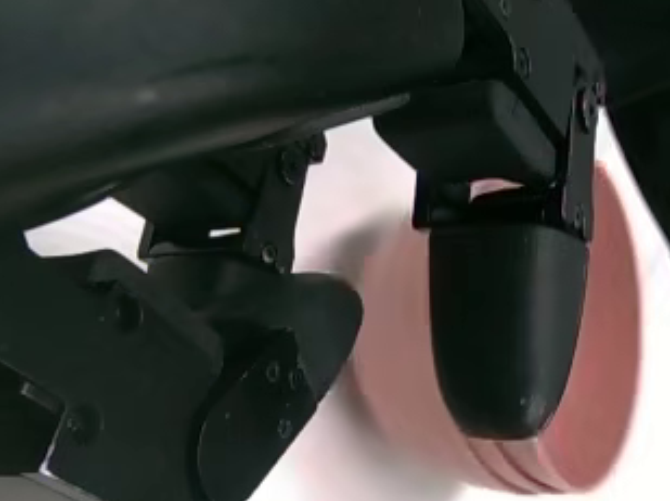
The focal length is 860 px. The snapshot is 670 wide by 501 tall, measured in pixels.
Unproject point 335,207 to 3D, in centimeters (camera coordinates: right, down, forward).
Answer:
(0.1, -1.6, 32.9)

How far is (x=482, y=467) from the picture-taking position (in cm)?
27.7

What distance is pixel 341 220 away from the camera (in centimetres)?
33.0

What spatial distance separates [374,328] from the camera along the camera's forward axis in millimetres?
299

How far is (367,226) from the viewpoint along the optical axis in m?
0.342

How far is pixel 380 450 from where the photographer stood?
0.322m

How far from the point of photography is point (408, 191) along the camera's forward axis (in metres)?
0.367

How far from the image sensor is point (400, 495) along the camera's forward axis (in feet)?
1.064

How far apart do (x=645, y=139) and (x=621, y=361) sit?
605 mm

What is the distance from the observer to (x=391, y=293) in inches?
11.58

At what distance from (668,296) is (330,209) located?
13.95 inches

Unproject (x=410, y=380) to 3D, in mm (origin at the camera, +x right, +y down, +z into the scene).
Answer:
(25, 43, 284)

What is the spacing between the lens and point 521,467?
0.879 feet

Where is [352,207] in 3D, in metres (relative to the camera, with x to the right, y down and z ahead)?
(0.007, -0.017, 0.337)
